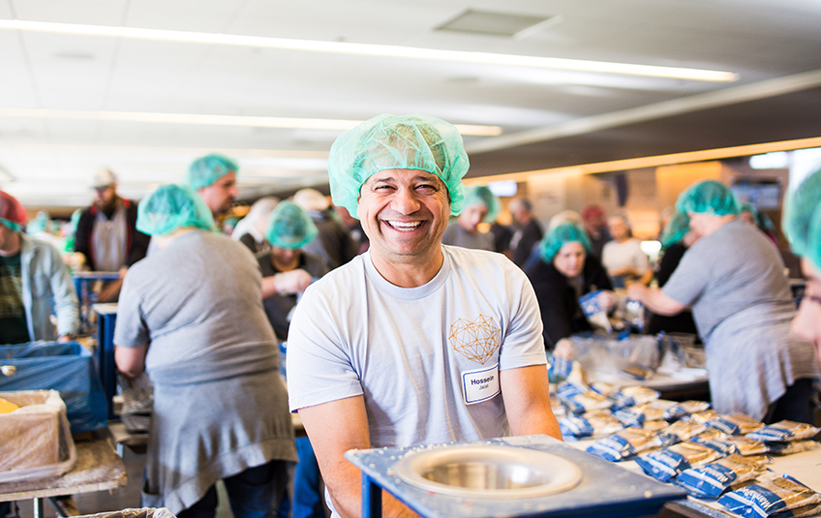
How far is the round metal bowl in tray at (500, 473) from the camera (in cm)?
95.8
